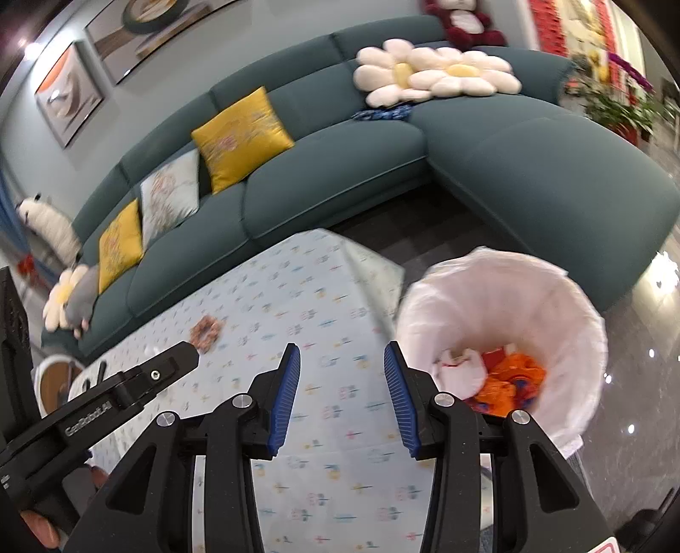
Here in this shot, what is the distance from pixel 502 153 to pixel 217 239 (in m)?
0.929

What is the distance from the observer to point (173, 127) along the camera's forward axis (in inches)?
40.35

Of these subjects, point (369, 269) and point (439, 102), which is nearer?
point (369, 269)

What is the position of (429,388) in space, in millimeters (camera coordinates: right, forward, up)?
(32, 86, -36)

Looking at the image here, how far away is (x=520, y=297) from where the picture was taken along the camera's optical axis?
0.312 meters

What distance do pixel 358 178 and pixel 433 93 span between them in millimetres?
610

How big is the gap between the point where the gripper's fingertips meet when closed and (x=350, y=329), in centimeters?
21.2

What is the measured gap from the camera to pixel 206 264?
0.870m

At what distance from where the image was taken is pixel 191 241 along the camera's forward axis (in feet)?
2.901

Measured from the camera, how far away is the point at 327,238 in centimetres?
48.1

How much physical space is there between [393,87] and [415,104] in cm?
17.5

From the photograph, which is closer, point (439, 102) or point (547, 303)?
point (547, 303)

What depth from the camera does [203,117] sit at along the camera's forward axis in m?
1.043

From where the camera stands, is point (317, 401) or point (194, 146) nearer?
point (317, 401)

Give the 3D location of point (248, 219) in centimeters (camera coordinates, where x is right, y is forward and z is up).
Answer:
(-31.6, 84.3, 22.9)

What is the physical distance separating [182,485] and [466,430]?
0.085 m

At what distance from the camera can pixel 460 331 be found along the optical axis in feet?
1.288

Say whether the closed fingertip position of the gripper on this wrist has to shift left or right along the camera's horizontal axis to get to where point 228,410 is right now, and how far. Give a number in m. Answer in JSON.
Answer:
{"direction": "left", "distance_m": 0.037}

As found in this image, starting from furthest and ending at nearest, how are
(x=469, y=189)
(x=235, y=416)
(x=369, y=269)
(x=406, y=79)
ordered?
1. (x=406, y=79)
2. (x=469, y=189)
3. (x=369, y=269)
4. (x=235, y=416)

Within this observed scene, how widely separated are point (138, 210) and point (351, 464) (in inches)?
63.28

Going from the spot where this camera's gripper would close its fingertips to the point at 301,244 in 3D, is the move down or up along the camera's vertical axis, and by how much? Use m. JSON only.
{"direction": "up", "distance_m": 0.116}

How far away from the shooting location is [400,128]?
2.646 ft

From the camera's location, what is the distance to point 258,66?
0.956m

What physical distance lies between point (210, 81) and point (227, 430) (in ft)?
5.418

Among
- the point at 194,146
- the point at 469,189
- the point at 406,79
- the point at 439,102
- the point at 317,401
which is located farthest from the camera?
the point at 194,146

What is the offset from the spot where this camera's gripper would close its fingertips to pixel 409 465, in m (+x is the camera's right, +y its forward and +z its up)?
(0.067, 0.083, -0.141)

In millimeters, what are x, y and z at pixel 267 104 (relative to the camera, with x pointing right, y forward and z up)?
(-348, 987, 849)
